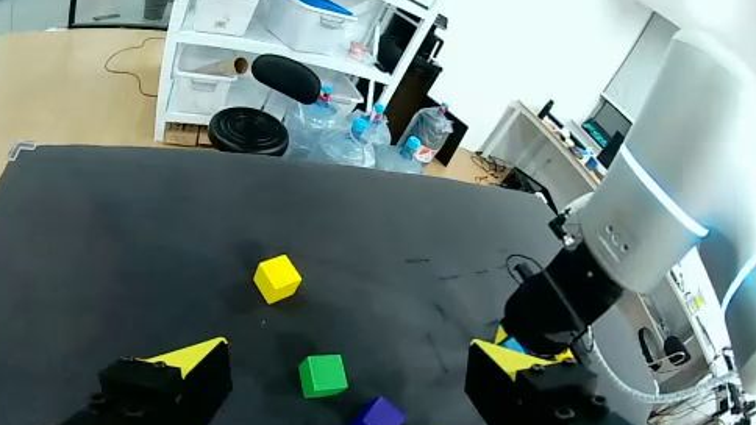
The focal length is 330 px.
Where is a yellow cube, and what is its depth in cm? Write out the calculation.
Location: (275, 278)
Endpoints: (260, 288), (294, 267)
Size in pixels = √((294 − 260)² + (288 − 267)²) = 40 px
Physical size ≈ 3.8 cm
Distance from the camera = focal length × physical size / size in pixels = 330 × 3.8 / 40 = 31.4 cm
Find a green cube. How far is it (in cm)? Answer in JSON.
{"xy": [324, 374], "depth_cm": 24.4}
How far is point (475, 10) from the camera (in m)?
1.753
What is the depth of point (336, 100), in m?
1.608
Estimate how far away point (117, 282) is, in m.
0.240
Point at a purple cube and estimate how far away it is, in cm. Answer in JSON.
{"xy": [380, 421], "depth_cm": 23.0}
